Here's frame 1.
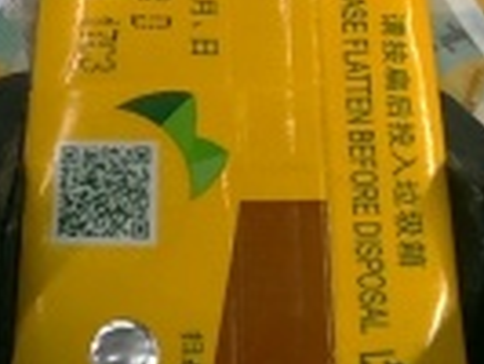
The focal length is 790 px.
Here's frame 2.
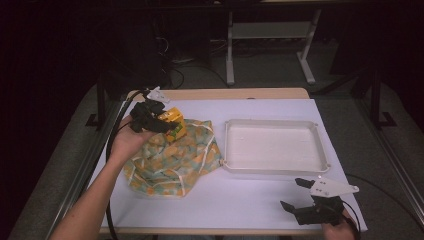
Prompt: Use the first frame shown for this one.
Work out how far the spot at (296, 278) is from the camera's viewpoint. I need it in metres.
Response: 0.080

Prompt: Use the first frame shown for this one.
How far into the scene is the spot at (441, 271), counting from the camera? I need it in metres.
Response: 0.082

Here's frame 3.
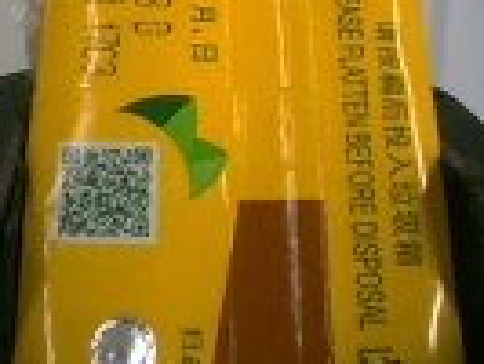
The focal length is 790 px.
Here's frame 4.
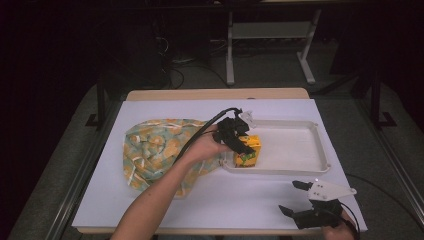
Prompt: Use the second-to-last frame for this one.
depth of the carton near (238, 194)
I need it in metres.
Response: 0.081

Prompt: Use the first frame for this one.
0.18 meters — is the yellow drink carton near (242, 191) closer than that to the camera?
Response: Yes

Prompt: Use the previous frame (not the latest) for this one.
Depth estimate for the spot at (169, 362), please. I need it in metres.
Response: 0.076

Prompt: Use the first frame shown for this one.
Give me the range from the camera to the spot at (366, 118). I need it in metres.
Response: 0.085

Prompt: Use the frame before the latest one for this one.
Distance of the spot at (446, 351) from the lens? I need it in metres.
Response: 0.079

